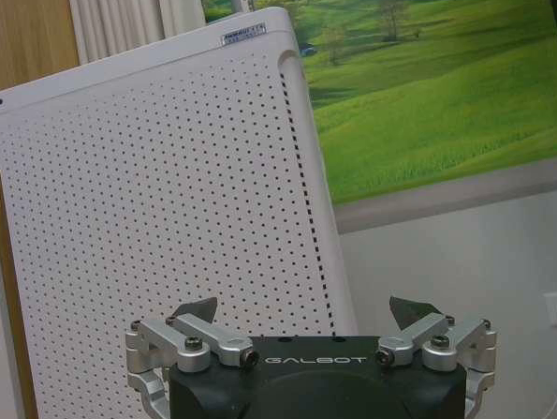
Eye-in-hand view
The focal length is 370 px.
### Check which of pixel <36, 365> and pixel <425, 254> is farther from the camera. Use a full sentence.
Between pixel <36, 365> and pixel <425, 254>, the greater distance from the camera belongs to pixel <425, 254>.

### Which one is less deep in the scene, pixel <540, 401> or pixel <185, 36>? Use a full sentence.
Between pixel <540, 401> and pixel <185, 36>, the lens is nearest to pixel <185, 36>.

### Answer this for the image: pixel <109, 7> closer to the camera than pixel <71, 216>? Reply YES or NO.
NO

### What's the distance to pixel <398, 20> from the camera position? Use a full sentence.
The depth of pixel <398, 20> is 103 cm.

### how far pixel <71, 216> from pixel <36, 365>
Use a full sentence.
distance from pixel <71, 216> to pixel <36, 365> is roughly 26 cm

